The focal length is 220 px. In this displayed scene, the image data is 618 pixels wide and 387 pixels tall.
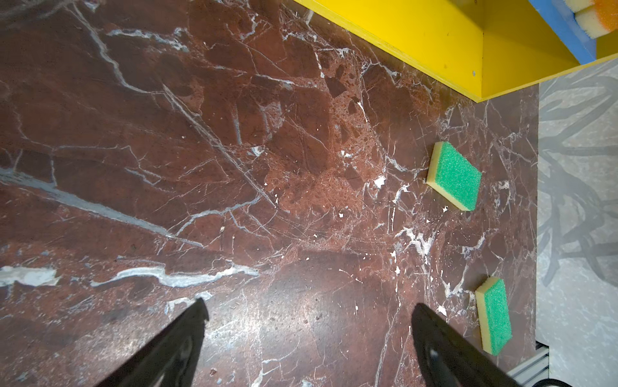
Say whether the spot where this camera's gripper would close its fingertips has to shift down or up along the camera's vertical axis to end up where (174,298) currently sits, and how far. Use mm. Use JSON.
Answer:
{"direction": "down", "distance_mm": 35}

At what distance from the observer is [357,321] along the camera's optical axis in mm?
277

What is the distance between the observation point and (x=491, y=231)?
44.4 cm

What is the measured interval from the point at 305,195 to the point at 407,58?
252mm

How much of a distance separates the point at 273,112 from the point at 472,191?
36.2 cm

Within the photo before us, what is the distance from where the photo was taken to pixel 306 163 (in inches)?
9.72

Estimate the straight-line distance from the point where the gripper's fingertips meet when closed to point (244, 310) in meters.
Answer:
0.144

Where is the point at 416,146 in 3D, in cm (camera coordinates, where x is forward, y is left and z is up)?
(33.9, -17.2, 6.7)

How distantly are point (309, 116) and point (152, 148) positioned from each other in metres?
0.156

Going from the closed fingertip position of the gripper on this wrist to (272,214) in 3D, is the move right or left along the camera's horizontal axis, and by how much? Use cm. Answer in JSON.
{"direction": "left", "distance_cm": 3.7}

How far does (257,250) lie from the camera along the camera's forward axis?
21.9 centimetres

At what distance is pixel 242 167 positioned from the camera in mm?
213

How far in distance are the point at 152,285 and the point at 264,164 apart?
0.449ft

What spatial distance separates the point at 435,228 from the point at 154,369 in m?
0.391

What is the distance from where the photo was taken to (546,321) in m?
0.583

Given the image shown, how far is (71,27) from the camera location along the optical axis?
15.8 cm

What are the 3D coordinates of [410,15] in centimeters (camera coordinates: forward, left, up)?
(31.8, -15.3, 24.3)

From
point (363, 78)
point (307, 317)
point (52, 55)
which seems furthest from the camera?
point (363, 78)

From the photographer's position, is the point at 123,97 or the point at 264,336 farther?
the point at 264,336

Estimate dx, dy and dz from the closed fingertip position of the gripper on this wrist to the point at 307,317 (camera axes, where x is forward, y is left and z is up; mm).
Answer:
(149, 0, -81)

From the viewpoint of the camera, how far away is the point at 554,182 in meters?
0.592

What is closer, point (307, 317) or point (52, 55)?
point (52, 55)

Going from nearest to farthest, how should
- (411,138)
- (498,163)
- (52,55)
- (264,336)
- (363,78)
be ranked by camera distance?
(52,55)
(264,336)
(363,78)
(411,138)
(498,163)

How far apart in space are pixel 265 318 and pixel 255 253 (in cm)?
6.5

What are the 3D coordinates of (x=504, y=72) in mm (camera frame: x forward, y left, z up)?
(382, -349, 198)

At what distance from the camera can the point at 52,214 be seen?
152mm

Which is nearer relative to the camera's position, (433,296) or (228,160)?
(228,160)
